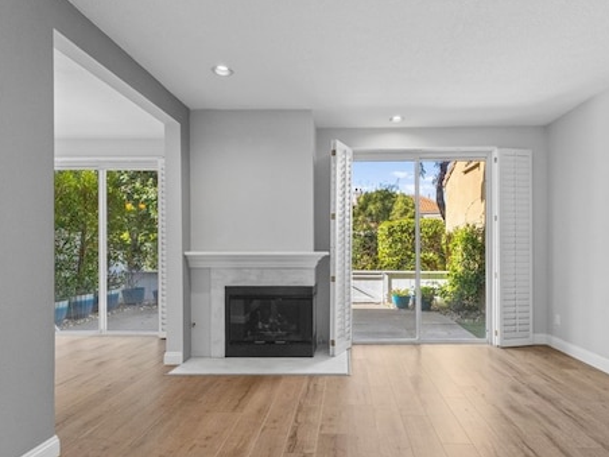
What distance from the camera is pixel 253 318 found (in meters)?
4.84

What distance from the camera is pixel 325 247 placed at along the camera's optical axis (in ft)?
17.8

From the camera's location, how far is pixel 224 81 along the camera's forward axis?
4055mm

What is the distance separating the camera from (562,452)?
241 centimetres

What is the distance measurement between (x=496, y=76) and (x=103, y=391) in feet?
13.6

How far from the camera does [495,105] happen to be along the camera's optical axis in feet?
15.0

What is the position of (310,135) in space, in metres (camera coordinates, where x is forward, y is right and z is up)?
(4.81, 0.07, 0.96)

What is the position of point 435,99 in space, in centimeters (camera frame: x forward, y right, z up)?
(438, 127, 124)

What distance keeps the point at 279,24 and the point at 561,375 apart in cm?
370

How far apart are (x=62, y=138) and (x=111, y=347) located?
9.29ft

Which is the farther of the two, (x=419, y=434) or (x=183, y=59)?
(x=183, y=59)

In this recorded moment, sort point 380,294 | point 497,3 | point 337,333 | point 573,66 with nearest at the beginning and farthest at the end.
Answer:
point 497,3
point 573,66
point 337,333
point 380,294

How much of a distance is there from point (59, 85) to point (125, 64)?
123 centimetres

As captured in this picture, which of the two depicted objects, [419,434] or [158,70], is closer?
[419,434]

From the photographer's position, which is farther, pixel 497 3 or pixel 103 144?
pixel 103 144

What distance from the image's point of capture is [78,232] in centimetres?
638

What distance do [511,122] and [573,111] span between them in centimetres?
66

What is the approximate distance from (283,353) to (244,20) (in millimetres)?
3164

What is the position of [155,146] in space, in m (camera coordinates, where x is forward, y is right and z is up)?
(6.36, -1.98, 1.09)

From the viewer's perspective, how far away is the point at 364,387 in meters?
3.70

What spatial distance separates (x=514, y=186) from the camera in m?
5.25

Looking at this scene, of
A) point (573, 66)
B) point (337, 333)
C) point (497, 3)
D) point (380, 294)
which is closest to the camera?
point (497, 3)

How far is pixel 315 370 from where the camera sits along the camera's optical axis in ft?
13.9
